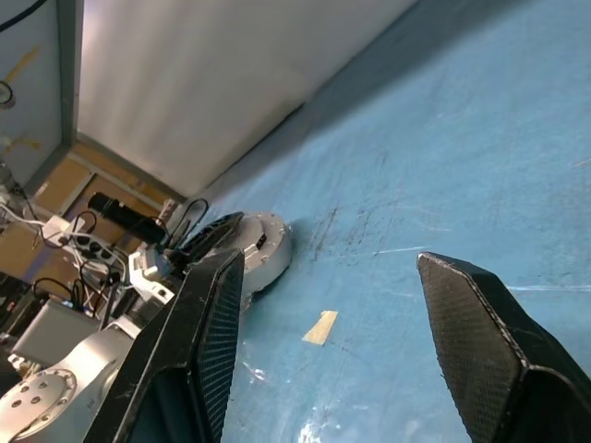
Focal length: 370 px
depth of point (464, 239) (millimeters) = 187
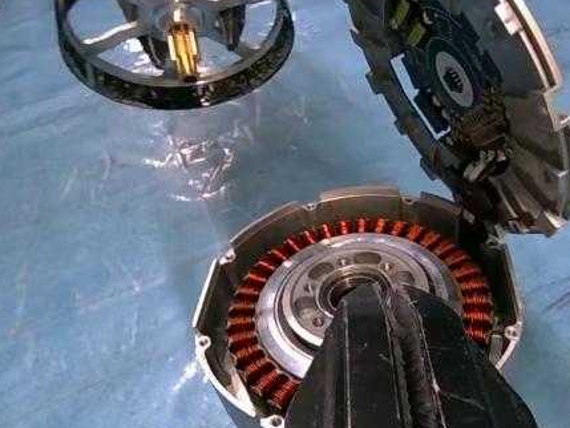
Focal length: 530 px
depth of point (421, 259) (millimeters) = 158
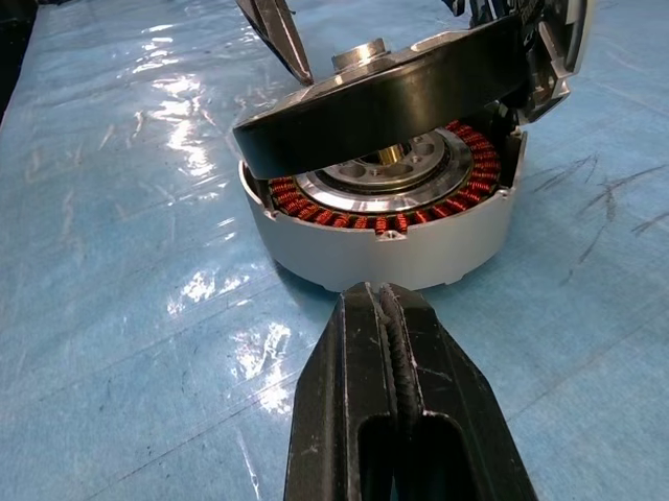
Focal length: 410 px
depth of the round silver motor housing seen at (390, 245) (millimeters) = 108
